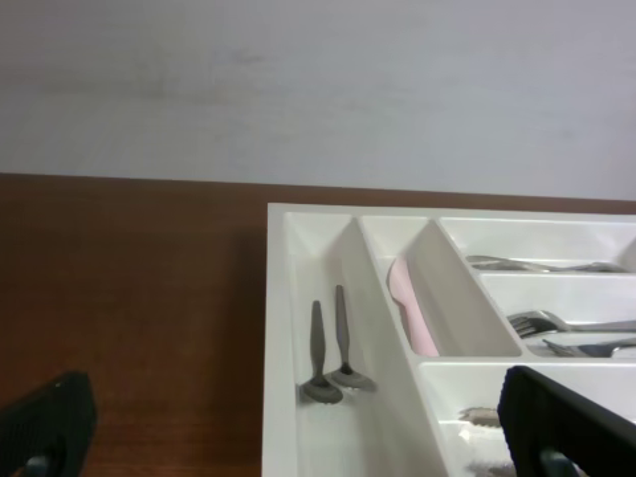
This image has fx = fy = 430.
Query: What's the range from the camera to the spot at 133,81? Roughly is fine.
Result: 21 in
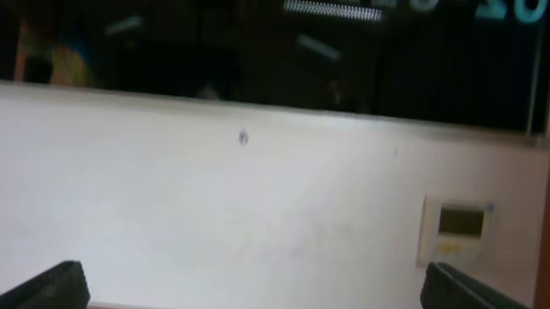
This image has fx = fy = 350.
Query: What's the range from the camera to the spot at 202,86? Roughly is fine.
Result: 25 in
